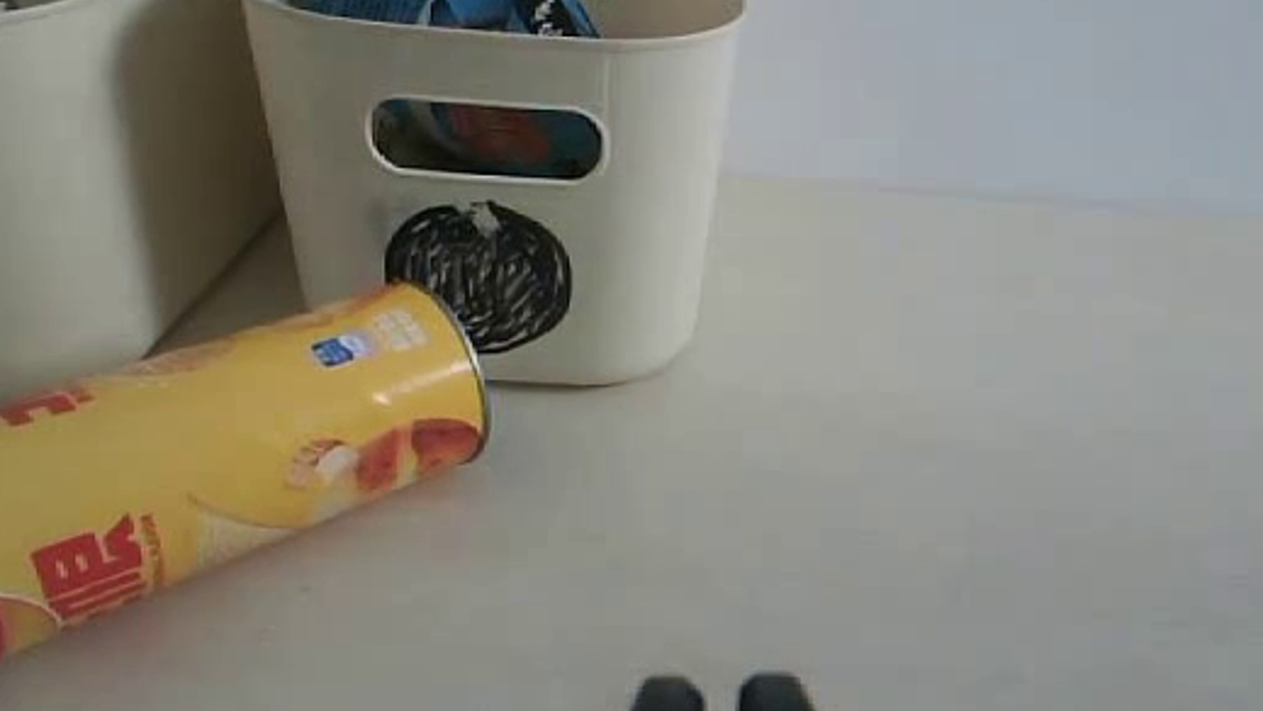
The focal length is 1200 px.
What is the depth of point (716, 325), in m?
0.532
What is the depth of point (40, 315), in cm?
41.7
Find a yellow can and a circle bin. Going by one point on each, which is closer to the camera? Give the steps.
Yellow can: pixel (195, 493), depth ≈ 34.5 cm
Circle bin: pixel (672, 271), depth ≈ 46.7 cm
Comparison: 34.5 < 46.7
Closer: yellow can
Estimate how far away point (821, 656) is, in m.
0.372
